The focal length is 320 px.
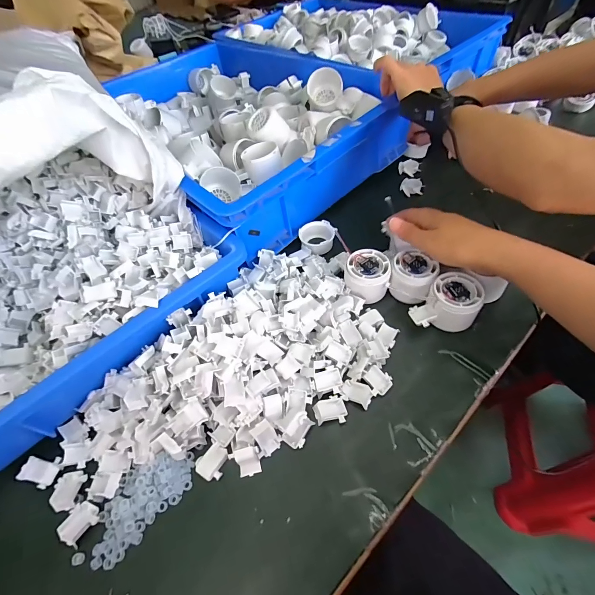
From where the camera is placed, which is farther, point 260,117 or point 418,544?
point 260,117

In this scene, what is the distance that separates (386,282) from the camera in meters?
0.409

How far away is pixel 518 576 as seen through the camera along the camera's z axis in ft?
2.758

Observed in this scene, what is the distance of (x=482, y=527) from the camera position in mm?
890

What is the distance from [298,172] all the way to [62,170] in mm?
314

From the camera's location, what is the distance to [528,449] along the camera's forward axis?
2.735 ft

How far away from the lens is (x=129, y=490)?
32.4 centimetres

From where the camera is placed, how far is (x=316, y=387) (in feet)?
1.176

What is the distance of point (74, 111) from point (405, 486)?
1.528 feet

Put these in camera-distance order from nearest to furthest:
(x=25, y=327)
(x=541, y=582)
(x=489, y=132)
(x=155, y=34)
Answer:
(x=489, y=132)
(x=25, y=327)
(x=541, y=582)
(x=155, y=34)

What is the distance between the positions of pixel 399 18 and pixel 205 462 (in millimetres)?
1023

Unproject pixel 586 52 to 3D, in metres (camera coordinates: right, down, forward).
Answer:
(0.450, -0.382, 0.506)

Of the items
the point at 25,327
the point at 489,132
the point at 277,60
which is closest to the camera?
the point at 489,132

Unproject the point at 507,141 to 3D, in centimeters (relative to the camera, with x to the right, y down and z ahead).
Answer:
(20.5, -15.2, 31.7)

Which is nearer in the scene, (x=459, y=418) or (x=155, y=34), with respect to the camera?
(x=459, y=418)

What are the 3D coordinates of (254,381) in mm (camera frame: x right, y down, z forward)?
(-46, 88, 342)

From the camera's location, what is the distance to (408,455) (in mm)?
322

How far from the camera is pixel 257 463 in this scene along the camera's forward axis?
1.087 feet

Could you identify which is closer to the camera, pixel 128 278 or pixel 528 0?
pixel 128 278

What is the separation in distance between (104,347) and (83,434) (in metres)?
0.105

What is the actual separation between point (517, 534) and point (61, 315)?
1.170 m

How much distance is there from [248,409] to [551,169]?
1.188 ft

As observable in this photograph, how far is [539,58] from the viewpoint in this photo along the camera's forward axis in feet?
1.828
